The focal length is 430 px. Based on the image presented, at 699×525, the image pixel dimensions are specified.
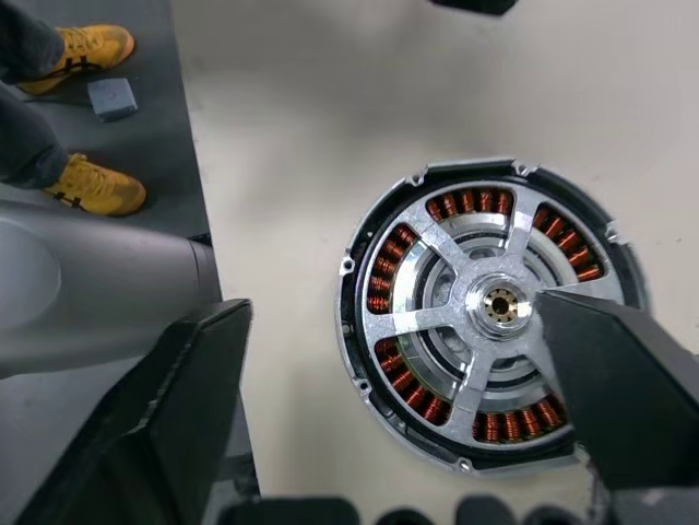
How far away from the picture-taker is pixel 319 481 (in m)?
0.137

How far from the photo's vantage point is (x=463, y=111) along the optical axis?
17.3 cm

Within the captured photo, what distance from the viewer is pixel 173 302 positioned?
0.303 metres

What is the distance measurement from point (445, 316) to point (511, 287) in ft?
0.071

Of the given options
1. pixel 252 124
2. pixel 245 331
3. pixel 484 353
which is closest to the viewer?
pixel 245 331

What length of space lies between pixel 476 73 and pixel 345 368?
13.2 cm

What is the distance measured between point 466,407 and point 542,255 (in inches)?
2.09

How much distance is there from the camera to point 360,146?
0.168m

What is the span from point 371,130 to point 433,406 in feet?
0.345

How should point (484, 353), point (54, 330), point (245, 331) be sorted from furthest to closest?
point (54, 330)
point (484, 353)
point (245, 331)

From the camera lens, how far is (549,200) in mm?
139

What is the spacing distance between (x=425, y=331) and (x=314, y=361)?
39 mm

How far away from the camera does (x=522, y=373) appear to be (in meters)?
0.129

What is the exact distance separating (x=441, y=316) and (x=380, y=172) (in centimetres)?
6.2

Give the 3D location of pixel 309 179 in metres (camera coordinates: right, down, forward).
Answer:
(-0.013, -0.031, 0.165)

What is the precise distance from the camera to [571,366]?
88mm

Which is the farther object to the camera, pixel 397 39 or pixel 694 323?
pixel 397 39

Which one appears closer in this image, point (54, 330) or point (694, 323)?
point (694, 323)

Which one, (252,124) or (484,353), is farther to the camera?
(252,124)

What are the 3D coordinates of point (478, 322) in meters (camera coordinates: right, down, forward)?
(0.041, 0.019, 0.129)

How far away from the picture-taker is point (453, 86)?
177 millimetres

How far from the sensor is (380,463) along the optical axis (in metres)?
0.135

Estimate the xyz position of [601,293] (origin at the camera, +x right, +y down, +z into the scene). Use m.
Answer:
(0.080, 0.010, 0.132)
